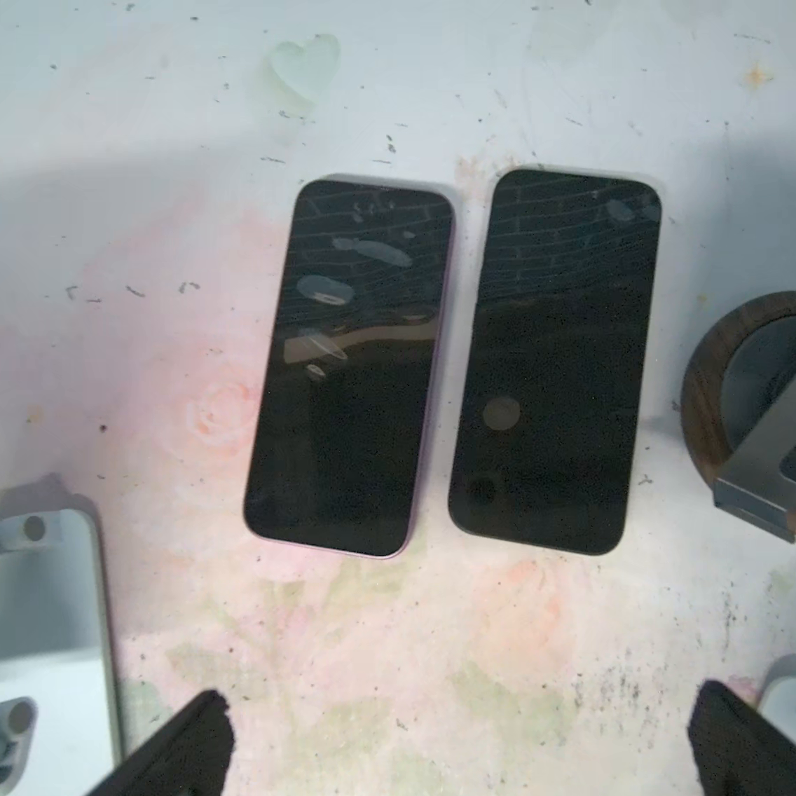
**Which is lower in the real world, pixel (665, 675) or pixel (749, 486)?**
Of pixel (665, 675) and pixel (749, 486), pixel (665, 675) is lower.

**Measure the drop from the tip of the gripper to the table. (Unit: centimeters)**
To bring its tips level with the table, the hand must descend 10.1 centimetres.

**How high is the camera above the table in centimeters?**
The camera is 20.1 centimetres above the table.

